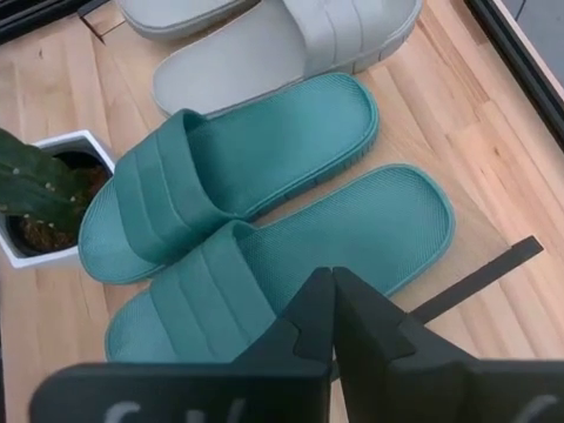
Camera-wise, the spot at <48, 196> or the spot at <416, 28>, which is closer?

the spot at <48, 196>

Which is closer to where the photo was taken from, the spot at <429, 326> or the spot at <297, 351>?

the spot at <297, 351>

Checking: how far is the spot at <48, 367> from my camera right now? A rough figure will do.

about 0.47m

